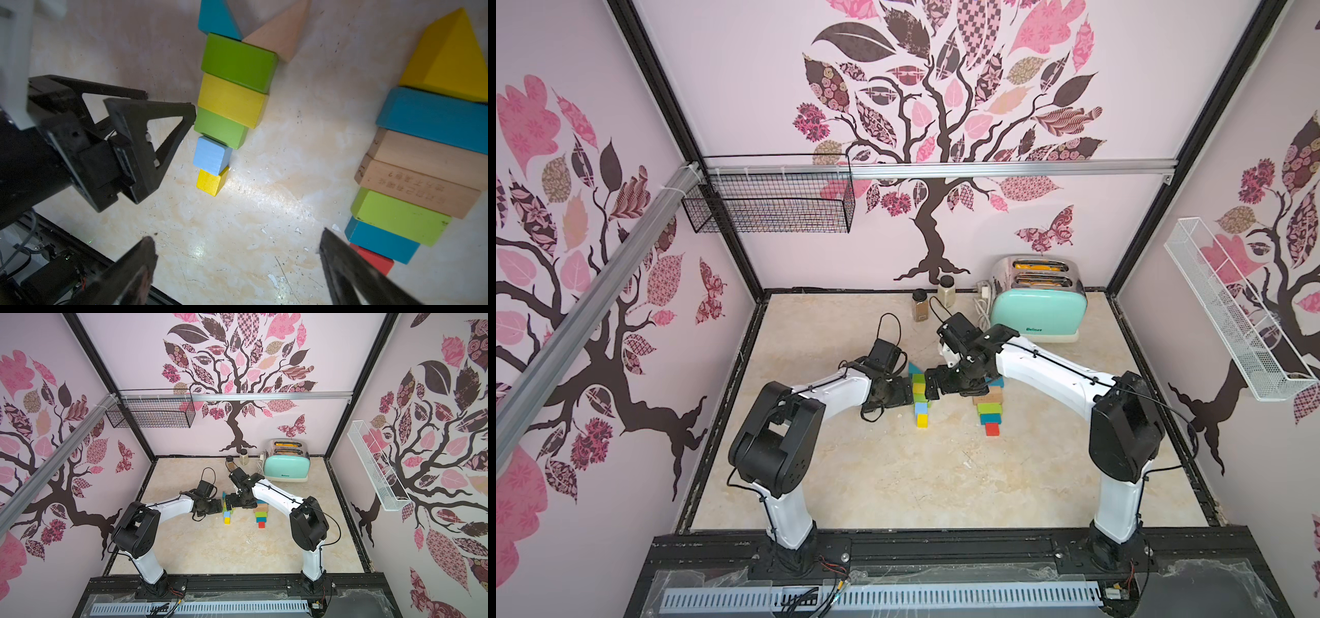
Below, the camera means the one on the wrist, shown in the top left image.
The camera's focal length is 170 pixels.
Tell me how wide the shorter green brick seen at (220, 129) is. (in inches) Something like 0.9 inches.
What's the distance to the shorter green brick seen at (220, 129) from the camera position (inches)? Depth: 6.6 inches.
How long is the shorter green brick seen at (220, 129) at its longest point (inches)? Estimated 2.1 inches.
